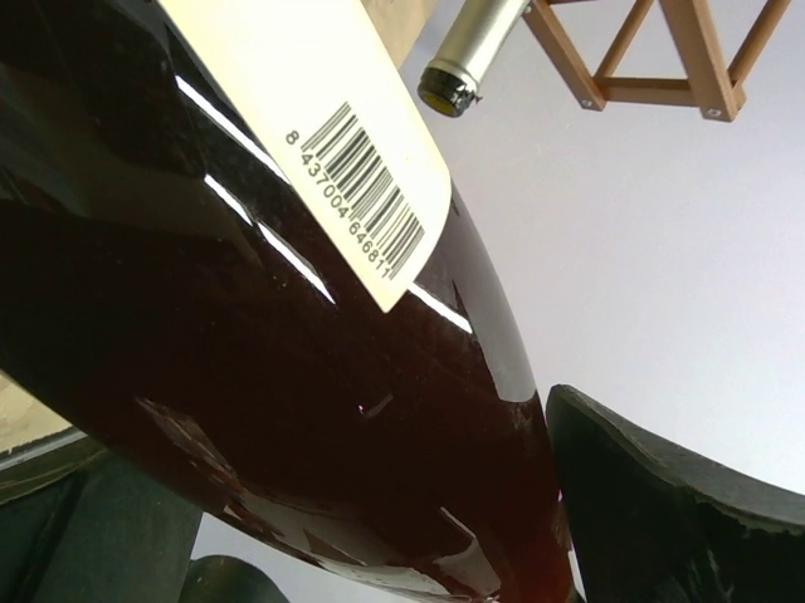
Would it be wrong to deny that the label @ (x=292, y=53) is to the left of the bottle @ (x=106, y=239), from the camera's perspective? no
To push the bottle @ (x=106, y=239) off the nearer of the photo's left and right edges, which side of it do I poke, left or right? right
